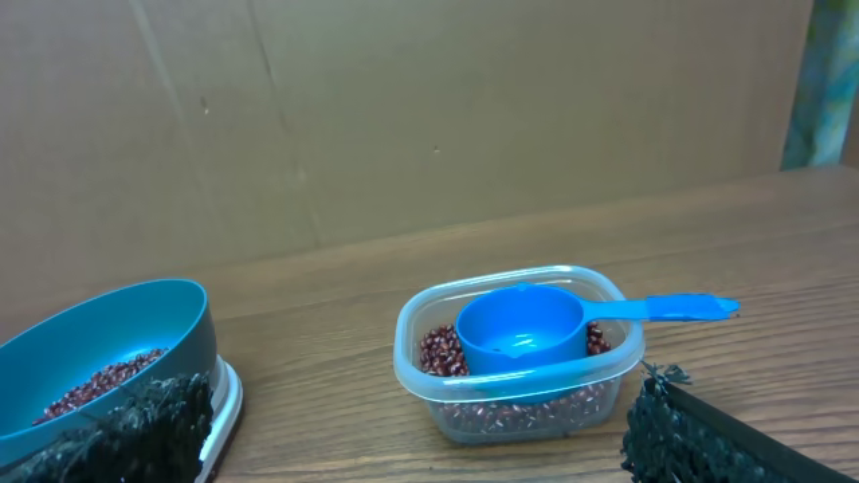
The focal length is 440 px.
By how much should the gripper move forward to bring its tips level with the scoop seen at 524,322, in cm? 21 cm
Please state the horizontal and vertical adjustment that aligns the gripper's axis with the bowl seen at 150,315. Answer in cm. left 25 cm and down 15 cm
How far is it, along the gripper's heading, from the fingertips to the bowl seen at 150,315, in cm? 25 cm
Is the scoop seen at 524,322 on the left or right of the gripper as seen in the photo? right
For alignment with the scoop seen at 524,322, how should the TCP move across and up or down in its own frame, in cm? right 7 cm and down 13 cm
